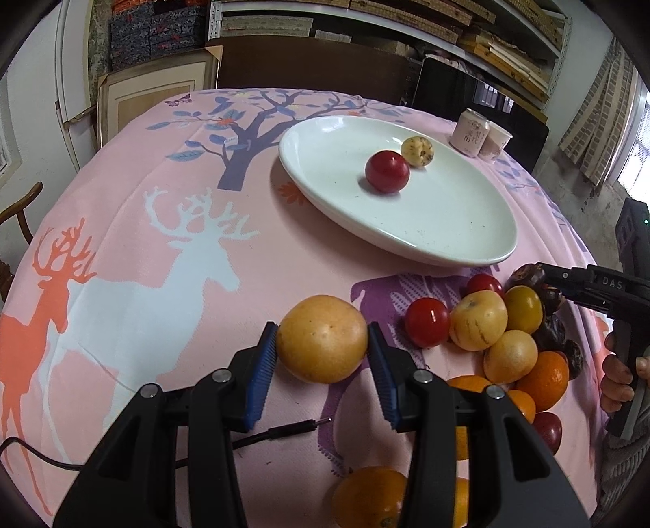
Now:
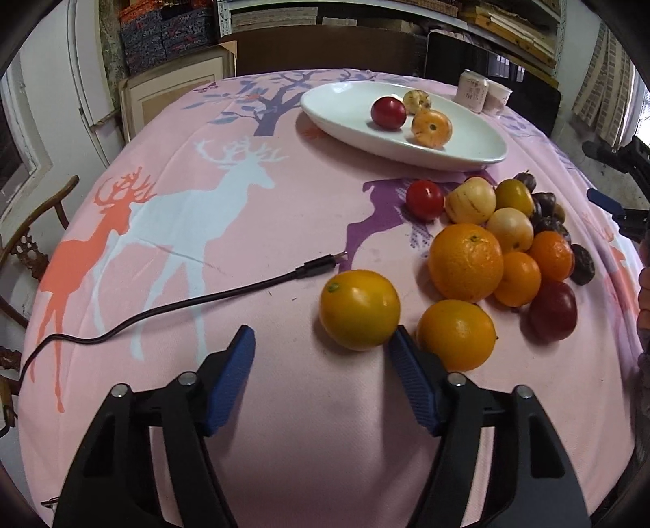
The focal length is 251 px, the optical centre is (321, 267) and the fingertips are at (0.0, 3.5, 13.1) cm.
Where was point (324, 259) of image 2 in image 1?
[304, 425]
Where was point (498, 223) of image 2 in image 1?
[504, 352]
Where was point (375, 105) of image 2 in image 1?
[372, 162]
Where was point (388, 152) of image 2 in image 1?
[386, 245]
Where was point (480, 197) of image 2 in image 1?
[492, 327]
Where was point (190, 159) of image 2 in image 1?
[136, 223]
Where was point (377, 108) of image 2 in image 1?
[374, 165]
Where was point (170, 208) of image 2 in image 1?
[112, 307]
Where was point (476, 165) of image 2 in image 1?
[485, 263]
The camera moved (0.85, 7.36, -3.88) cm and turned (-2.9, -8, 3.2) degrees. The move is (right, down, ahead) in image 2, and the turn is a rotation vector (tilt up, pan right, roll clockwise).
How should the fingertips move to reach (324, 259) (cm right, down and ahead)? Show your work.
In image 1: (304, 425)
Lens distortion: too large to triangulate
Depth ≈ 14.3 cm
Right of the camera = (x - centre x) * depth / focal length = (324 - 321) * 14.3 / 251 = 0.2 cm
Down from the camera = (y - centre y) * depth / focal length = (259 - 267) * 14.3 / 251 = -0.5 cm
Offset = (right, down, depth) - fingertips = (0.2, -0.5, 14.3) - (0.0, 3.5, 13.1) = (0.2, -4.0, 1.2) cm
Would closing now pinch that exact spot? no
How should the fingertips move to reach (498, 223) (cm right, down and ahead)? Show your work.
In image 1: (504, 352)
Lens distortion: too large to triangulate
Depth ≈ 14.1 cm
Right of the camera ≈ 12.4 cm
Down from the camera ≈ -3.1 cm
Offset = (right, down, depth) - fingertips = (12.4, -3.1, 14.1) - (0.0, 3.5, 13.1) = (12.4, -6.6, 1.0) cm
Would closing now pinch that exact spot? no
